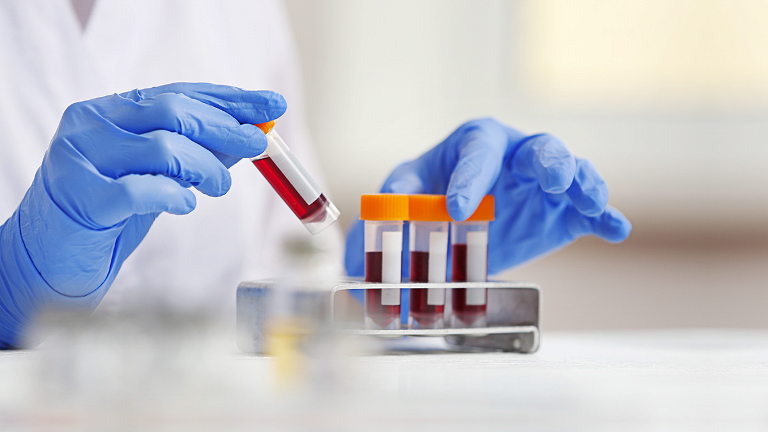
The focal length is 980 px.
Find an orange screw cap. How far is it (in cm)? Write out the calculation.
Position in the image: (384, 207)
Edge pixels: (360, 207), (407, 207)
Size in the image = 407 - 360 = 47 px
Physical size ≈ 2.5 cm
Distance = focal length · physical size / size in the image = 980 · 2.5 / 47 = 52.1 cm
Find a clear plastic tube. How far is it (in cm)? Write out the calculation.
Position in the image: (294, 184)
Edge pixels: (258, 125), (326, 228)
Size in the image = √((326 - 258)² + (228 - 125)²) = 123 px
Physical size ≈ 6.8 cm
Distance = focal length · physical size / size in the image = 980 · 6.8 / 123 = 54.2 cm
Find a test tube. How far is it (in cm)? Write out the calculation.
Position in the image: (383, 256)
Edge pixels: (381, 329), (383, 194)
Size in the image = √((383 - 381)² + (329 - 194)²) = 135 px
Physical size ≈ 7.4 cm
Distance = focal length · physical size / size in the image = 980 · 7.4 / 135 = 53.7 cm
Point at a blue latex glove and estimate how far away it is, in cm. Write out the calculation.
Position in the image: (518, 190)
Edge pixels: (381, 187), (607, 197)
Size in the image = √((607 - 381)² + (197 - 187)²) = 226 px
Physical size ≈ 14.7 cm
Distance = focal length · physical size / size in the image = 980 · 14.7 / 226 = 63.7 cm
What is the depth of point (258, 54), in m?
0.82
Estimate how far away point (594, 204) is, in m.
0.60
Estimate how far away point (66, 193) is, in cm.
49.8
